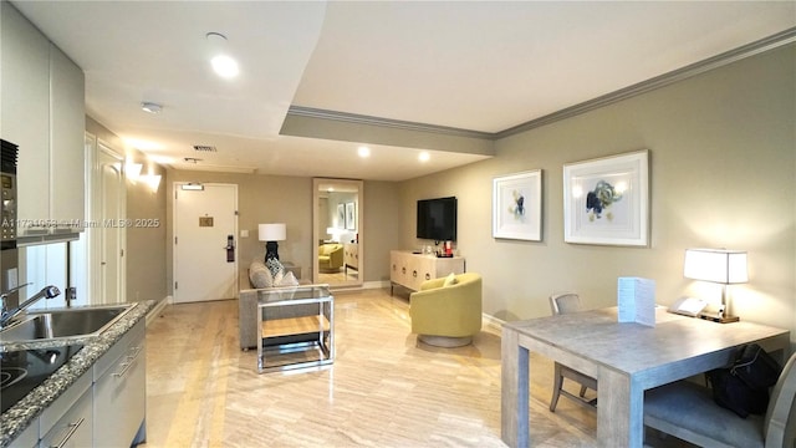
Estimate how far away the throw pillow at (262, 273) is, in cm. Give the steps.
Edges: (259, 261), (259, 288)
True size ≈ 32.1 cm
Size in pixels = 288 - 261 = 27 px
Focal length ≈ 360 px
Distance from the camera = focal length * true size / size in pixels = 360 * 32.1 / 27 = 428.0 cm
